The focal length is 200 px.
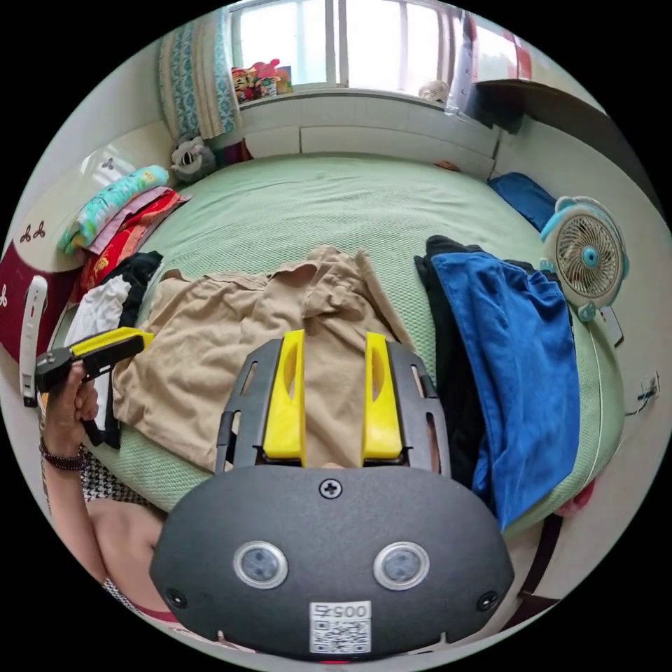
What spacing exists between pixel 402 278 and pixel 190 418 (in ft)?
1.259

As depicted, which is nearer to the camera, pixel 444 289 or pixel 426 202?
pixel 444 289

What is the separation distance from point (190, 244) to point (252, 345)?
39.0 centimetres

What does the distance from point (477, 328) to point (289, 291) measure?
9.89 inches

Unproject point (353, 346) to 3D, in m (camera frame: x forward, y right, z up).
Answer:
(0.247, 0.019, -0.010)

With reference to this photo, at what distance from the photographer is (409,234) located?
0.371m

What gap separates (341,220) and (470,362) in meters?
0.395

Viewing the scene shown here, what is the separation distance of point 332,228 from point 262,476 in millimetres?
433

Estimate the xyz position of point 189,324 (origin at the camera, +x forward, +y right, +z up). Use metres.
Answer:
(0.271, -0.250, 0.024)

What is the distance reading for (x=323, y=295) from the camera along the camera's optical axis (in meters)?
0.259

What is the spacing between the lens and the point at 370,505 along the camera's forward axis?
0.040 m

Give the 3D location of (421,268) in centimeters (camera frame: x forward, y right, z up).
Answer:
(29.4, 13.8, 11.7)

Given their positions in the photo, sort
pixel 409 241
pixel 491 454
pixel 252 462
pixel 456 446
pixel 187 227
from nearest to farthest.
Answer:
pixel 252 462
pixel 491 454
pixel 456 446
pixel 409 241
pixel 187 227

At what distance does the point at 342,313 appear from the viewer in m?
0.262

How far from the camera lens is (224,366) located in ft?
0.794

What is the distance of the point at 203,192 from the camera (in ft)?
2.100

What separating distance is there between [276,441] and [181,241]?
0.631 meters

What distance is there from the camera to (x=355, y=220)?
399 mm

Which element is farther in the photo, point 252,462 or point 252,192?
point 252,192

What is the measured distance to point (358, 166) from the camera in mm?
716

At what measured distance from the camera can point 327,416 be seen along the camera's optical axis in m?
0.213

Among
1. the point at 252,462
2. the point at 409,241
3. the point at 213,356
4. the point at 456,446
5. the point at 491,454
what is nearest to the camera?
the point at 252,462

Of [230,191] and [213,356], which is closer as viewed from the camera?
[213,356]
